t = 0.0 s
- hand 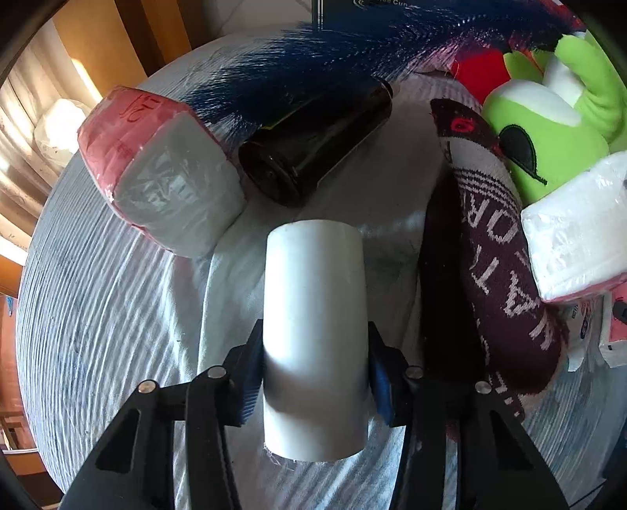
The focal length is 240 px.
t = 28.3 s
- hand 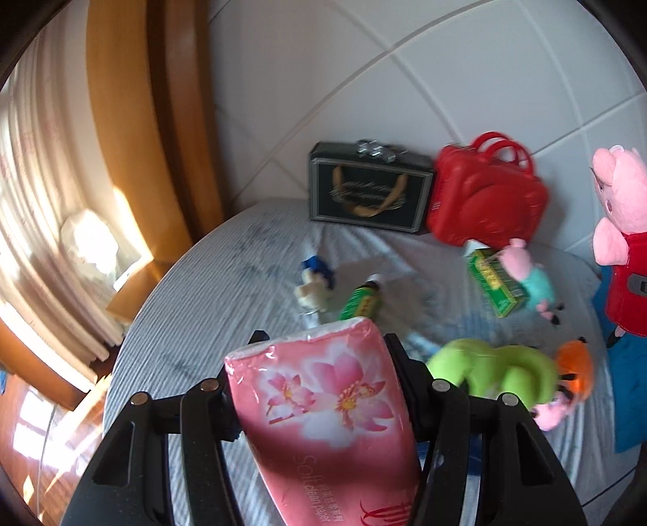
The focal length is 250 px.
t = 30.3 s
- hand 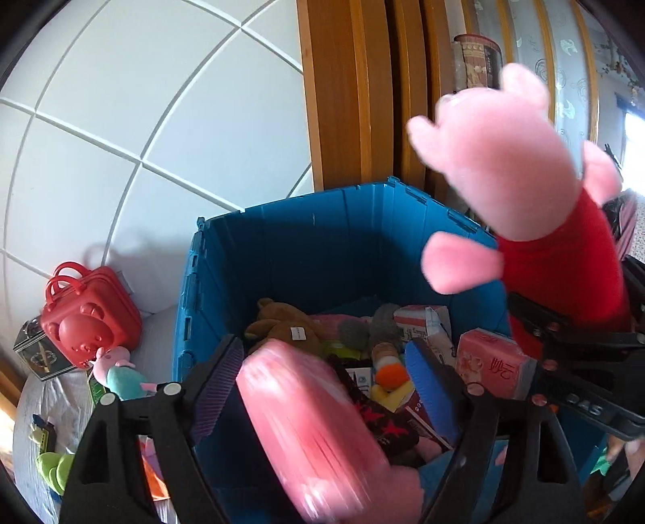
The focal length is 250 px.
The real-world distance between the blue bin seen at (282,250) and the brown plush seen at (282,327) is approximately 17.6 centimeters.
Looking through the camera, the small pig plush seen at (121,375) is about 37.2 centimeters away.
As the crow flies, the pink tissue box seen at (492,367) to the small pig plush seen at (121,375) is 66.9 centimeters.
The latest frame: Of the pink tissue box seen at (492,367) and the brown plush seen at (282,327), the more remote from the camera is the brown plush.
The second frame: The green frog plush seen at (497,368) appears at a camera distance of 21.0 centimeters.
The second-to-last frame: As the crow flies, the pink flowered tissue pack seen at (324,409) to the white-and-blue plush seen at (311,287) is 34.3 centimeters.
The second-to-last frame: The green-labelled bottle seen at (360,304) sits 38.3 centimeters from the camera.
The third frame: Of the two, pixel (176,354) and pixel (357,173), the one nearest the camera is pixel (176,354).
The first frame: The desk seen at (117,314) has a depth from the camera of 14.0 centimeters.
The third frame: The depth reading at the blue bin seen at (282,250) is 48.6 centimeters.
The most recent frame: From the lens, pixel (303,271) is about 52.2 centimeters away.
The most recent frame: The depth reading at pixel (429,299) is 42.8 centimeters.
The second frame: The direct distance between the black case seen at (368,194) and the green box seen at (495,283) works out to 33.7 centimeters.
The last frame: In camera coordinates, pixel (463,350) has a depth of 29.1 centimeters.
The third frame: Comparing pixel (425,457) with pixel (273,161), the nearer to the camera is pixel (425,457).
